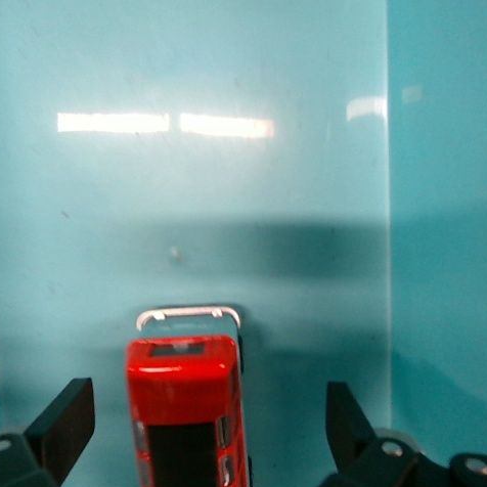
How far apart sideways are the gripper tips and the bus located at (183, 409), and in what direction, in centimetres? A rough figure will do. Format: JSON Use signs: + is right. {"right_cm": -1}
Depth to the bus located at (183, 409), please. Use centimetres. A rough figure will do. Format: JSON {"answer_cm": 15}
